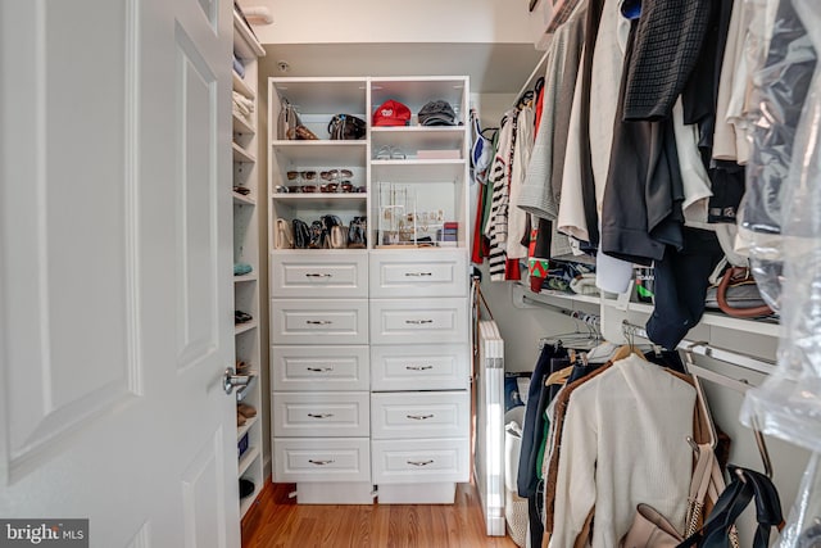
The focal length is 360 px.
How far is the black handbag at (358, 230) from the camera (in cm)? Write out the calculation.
Endpoints: (357, 216), (357, 248)
Real size ≈ 16.5 cm
Size in the image = 248 − 216 = 32 px
Distance = focal length × real size ÷ size in the image = 360 × 16.5 ÷ 32 = 185.6 cm
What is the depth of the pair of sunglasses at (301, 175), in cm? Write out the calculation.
Endpoints: (286, 175), (316, 175)
Real size ≈ 16.1 cm
Size in the image = 316 − 286 = 30 px
Distance = focal length × real size ÷ size in the image = 360 × 16.1 ÷ 30 = 193.2 cm
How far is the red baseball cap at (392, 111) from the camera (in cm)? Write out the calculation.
Endpoints: (372, 114), (411, 114)
Real size ≈ 19.5 cm
Size in the image = 411 − 372 = 39 px
Distance = focal length × real size ÷ size in the image = 360 × 19.5 ÷ 39 = 180.0 cm
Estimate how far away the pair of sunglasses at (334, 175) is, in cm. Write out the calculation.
Endpoints: (319, 175), (353, 174)
Real size ≈ 18.0 cm
Size in the image = √((353 − 319)² + (175 − 174)²) = 34 px
Distance = focal length × real size ÷ size in the image = 360 × 18.0 ÷ 34 = 190.6 cm
